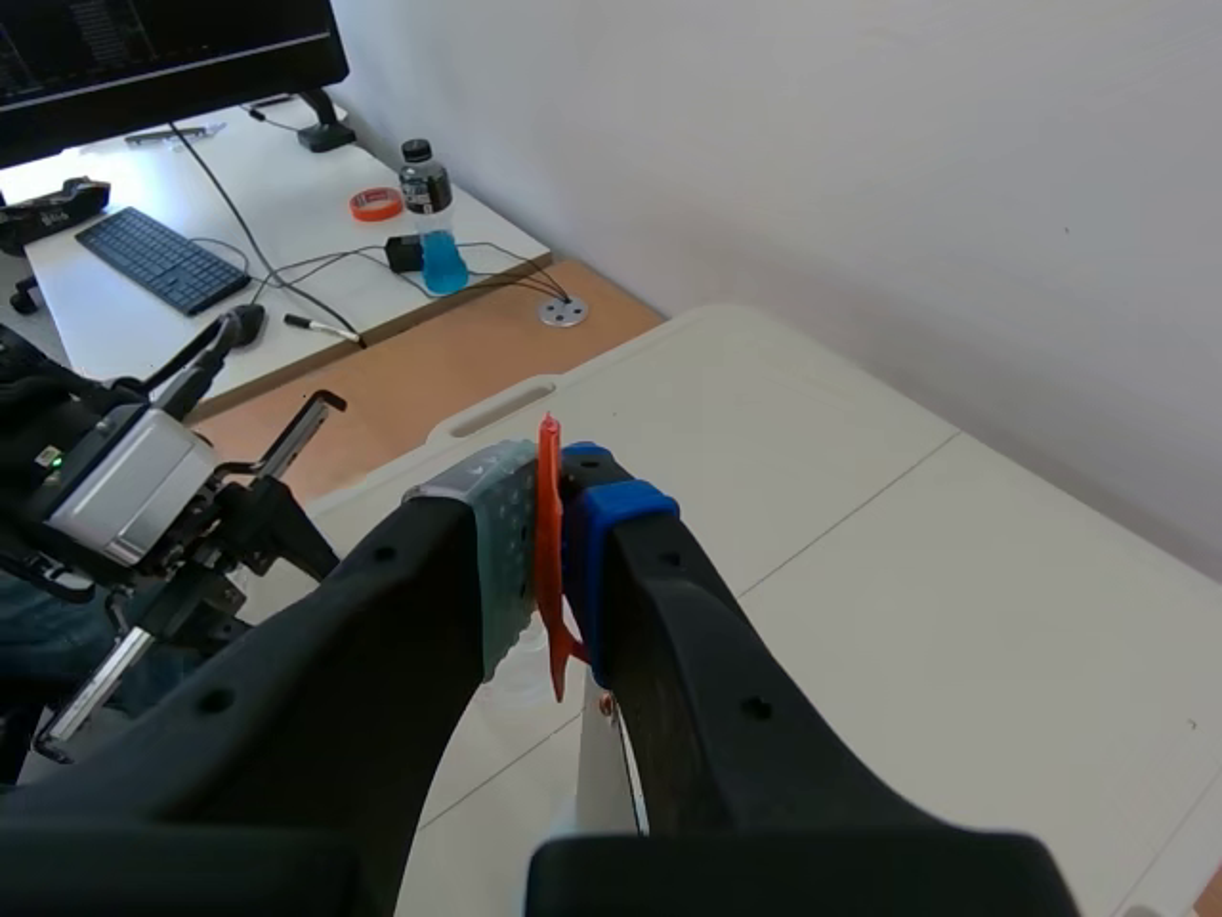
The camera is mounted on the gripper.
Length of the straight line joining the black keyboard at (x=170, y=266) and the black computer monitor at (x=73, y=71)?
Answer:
12.1 in
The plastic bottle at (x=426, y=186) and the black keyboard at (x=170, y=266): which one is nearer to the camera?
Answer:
the plastic bottle
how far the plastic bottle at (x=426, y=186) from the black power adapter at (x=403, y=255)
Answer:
6.6 in
